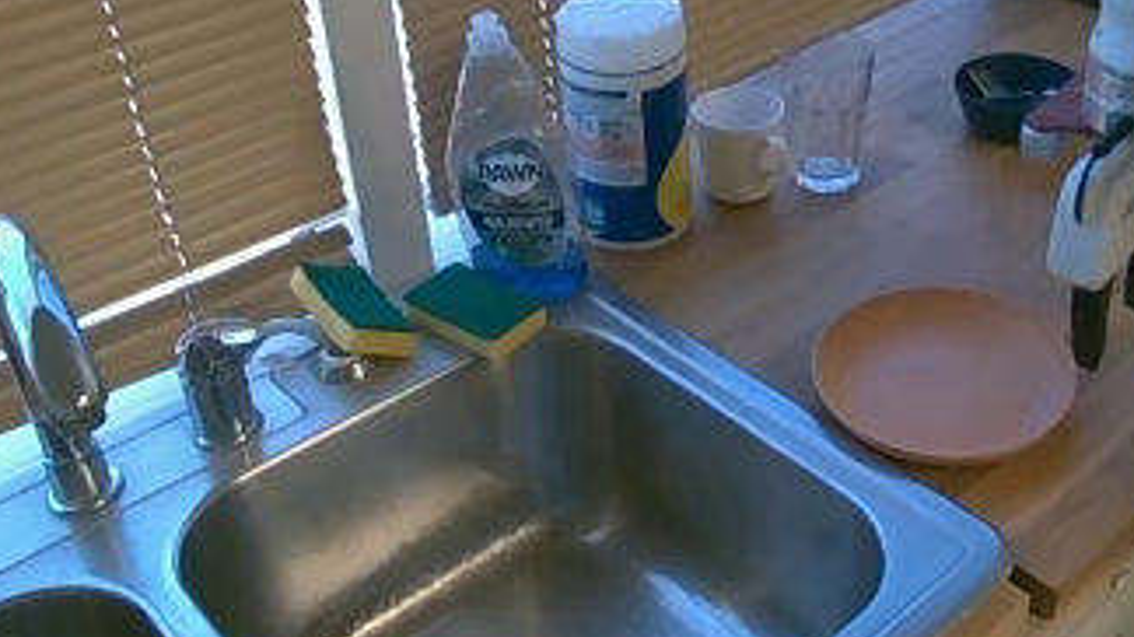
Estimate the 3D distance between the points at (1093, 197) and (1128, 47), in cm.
9.4
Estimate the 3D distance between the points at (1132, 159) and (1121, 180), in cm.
2.3
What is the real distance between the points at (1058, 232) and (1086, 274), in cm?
3.1
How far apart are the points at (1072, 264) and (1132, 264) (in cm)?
16.2
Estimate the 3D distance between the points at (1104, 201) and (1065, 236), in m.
0.035
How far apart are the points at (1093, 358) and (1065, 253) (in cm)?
12.1
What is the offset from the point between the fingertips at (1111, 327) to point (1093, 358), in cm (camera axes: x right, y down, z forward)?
-2.3, 1.6, -4.1
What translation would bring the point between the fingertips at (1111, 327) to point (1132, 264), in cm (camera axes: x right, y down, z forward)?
1.9, -4.3, 1.6
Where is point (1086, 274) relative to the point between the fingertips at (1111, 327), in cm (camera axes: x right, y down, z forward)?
-4.9, -4.8, -13.0
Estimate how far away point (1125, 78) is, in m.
0.856
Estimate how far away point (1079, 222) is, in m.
0.854
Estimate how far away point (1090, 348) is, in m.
0.948
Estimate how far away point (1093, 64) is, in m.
0.878
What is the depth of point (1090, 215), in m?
0.849
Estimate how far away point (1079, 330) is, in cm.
94.5
